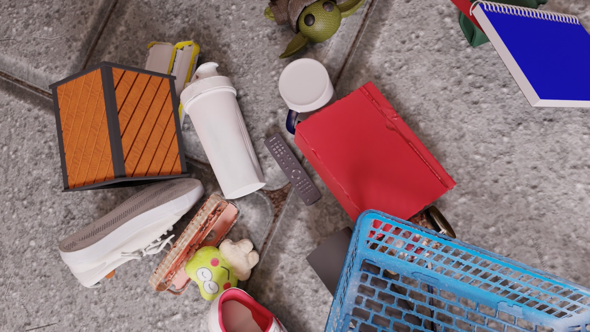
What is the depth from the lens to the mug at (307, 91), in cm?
68.5
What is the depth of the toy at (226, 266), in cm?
68.9
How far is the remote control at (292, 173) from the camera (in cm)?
71.3
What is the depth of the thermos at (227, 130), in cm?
71.6
